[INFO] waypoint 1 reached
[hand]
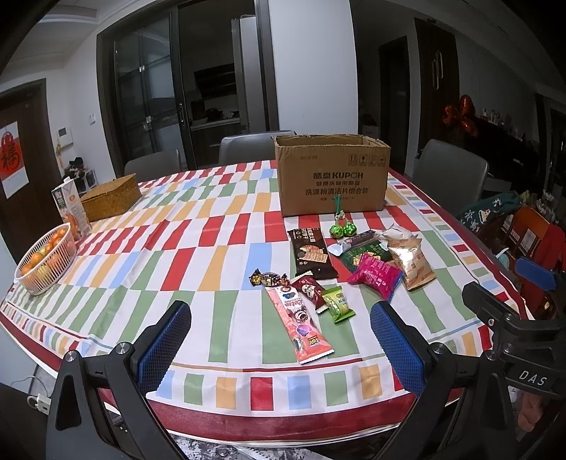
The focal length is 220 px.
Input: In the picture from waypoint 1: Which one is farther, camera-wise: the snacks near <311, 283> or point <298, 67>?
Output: Point <298, 67>.
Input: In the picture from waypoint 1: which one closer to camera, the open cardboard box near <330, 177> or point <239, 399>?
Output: Point <239, 399>.
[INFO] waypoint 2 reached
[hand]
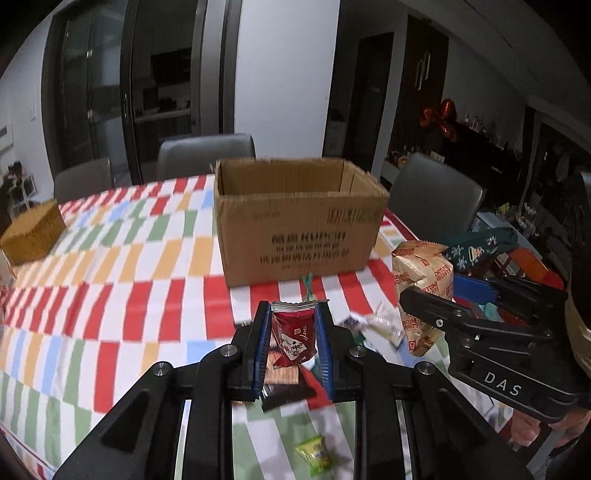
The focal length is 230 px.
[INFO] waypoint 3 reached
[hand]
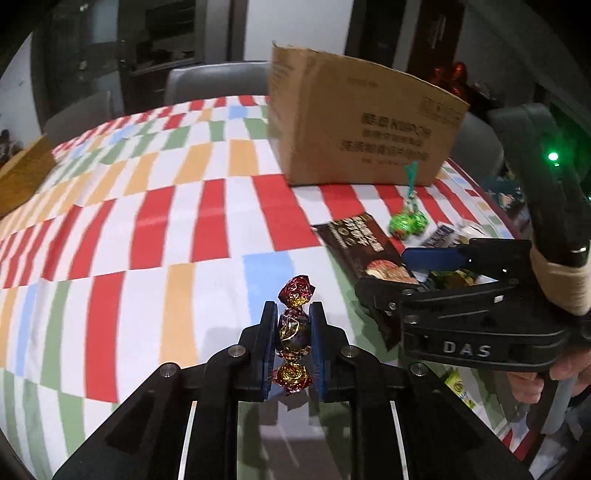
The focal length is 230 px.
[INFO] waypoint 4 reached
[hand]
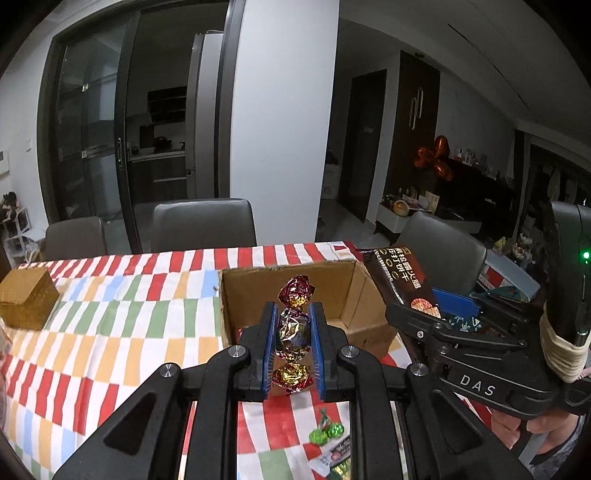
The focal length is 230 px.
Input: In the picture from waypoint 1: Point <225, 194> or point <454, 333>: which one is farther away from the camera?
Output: Point <225, 194>.
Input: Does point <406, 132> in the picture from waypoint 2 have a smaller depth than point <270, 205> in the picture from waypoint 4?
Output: No.
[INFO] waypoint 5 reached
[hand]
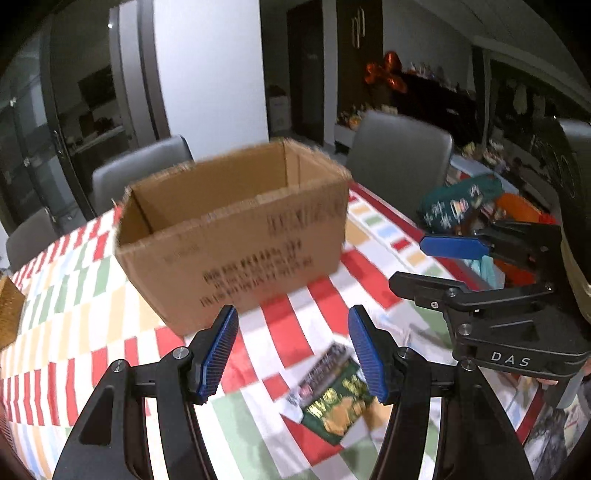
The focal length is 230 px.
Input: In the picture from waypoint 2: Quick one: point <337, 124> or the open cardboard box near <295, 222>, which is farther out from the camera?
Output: Point <337, 124>.
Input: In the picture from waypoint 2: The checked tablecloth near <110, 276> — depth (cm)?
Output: 31.4 cm.
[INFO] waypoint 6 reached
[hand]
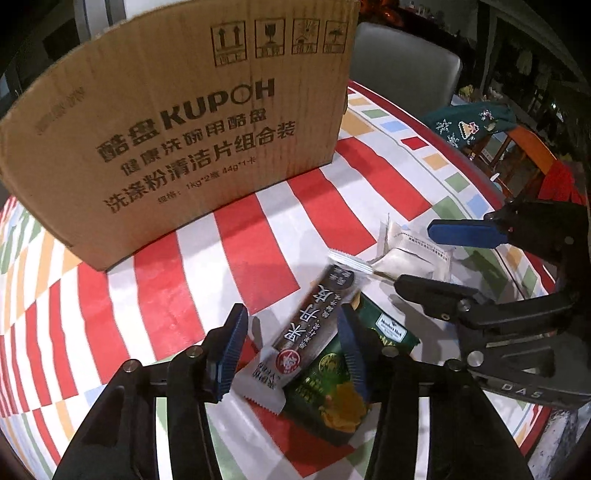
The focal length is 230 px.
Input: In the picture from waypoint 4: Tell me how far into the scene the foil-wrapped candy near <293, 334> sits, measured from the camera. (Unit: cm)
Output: 10.4 cm.
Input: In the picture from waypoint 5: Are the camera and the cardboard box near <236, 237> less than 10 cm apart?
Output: No.
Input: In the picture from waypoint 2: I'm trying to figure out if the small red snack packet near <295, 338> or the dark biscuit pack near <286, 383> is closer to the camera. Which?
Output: The small red snack packet.
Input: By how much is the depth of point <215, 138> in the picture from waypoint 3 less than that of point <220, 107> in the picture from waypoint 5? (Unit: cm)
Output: 74.3 cm.
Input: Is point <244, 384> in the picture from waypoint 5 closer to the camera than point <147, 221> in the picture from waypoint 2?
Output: Yes.
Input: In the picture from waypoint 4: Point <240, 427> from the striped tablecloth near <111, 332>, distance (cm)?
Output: 32.8 cm.
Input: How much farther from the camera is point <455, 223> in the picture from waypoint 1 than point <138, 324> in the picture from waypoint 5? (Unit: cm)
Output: 14.0 cm.
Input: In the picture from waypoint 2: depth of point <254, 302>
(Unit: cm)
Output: 31.8 cm.
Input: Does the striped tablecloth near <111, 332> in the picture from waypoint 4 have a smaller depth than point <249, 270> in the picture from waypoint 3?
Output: No.
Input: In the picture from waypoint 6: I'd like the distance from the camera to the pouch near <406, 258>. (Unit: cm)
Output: 12.9 cm.
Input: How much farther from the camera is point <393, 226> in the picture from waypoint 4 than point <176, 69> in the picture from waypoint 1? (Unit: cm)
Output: 109.4 cm.
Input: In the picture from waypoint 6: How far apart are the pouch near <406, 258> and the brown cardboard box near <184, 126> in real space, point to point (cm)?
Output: 15.0 cm.
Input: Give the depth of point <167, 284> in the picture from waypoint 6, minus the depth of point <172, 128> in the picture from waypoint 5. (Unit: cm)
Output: -87.2 cm.
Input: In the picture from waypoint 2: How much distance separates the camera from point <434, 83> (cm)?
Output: 169.6 cm.
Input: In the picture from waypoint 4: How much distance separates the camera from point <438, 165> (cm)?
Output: 207.0 cm.
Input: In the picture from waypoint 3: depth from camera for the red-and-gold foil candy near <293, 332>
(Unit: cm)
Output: 10.4 cm.
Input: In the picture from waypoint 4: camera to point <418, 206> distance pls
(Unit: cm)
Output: 225.6 cm.
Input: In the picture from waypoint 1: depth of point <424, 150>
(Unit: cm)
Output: 80.2 cm.
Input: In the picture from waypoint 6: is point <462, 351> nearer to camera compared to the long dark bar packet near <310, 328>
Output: Yes.
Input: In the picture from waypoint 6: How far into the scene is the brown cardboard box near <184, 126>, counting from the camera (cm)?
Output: 9.7 cm.
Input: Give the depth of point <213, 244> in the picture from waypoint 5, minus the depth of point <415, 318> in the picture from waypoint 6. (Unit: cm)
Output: 4.7 cm.
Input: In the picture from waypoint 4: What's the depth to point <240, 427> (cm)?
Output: 24.5 cm.
